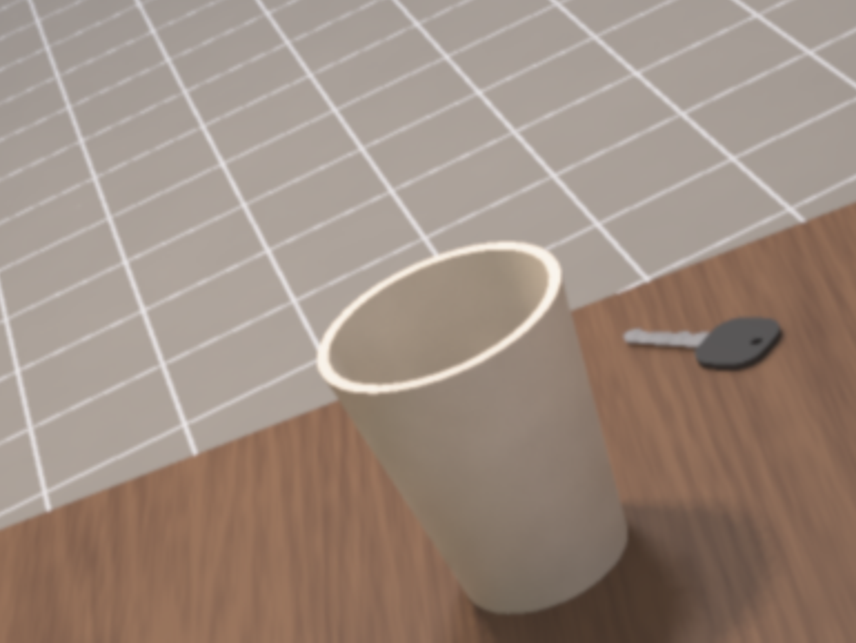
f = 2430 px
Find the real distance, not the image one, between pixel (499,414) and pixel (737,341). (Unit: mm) roughly 138mm
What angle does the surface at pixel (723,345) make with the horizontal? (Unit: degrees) roughly 0°
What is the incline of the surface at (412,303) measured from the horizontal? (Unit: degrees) roughly 82°
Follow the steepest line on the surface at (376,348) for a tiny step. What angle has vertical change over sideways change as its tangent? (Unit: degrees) roughly 82°
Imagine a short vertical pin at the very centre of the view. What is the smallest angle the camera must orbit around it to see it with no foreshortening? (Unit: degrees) roughly 26°
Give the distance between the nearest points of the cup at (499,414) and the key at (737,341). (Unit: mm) roughly 65mm
